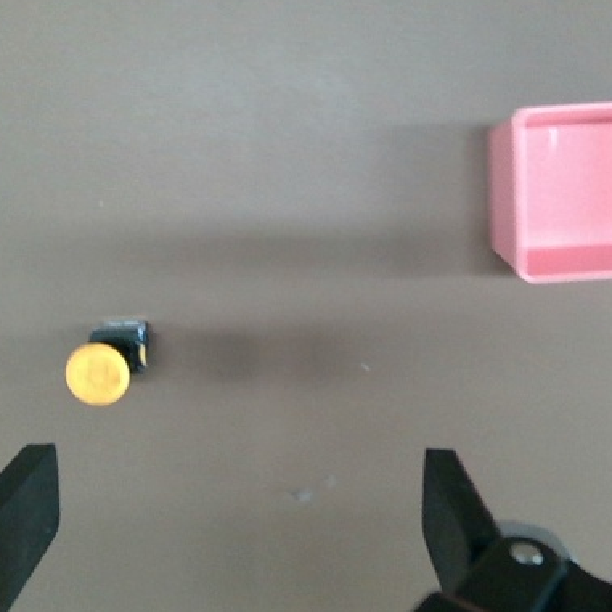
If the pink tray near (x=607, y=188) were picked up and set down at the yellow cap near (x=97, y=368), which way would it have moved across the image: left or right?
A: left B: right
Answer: A
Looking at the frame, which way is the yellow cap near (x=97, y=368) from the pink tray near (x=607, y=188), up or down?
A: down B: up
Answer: A
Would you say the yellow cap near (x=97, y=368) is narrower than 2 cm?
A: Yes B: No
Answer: B
